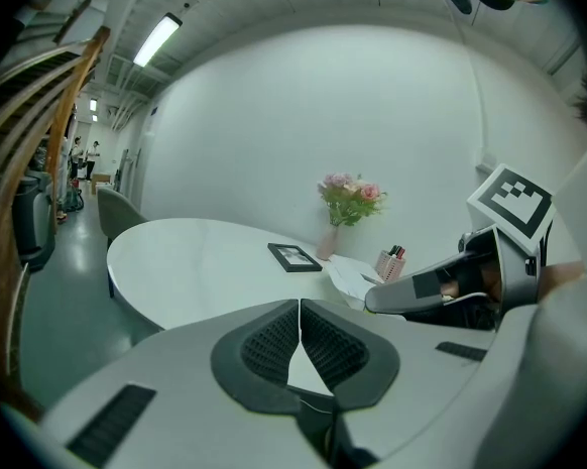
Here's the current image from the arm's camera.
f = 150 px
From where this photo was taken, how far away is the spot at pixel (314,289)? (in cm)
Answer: ~32.7 cm
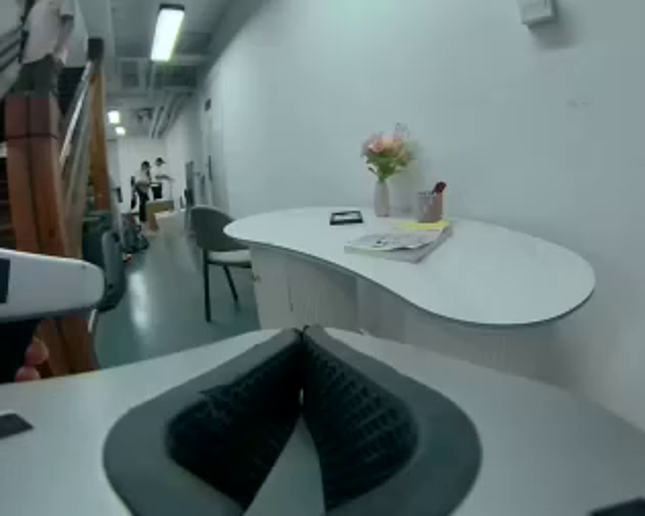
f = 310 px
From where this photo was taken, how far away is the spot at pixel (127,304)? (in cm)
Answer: ~239.0 cm
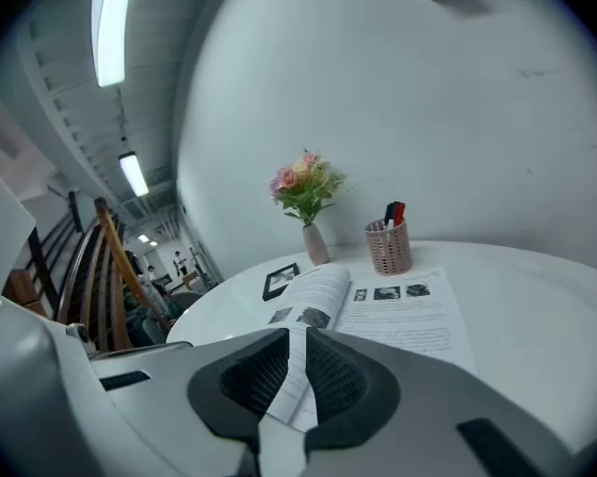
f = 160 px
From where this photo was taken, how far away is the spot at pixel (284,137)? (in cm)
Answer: ~53.3 cm
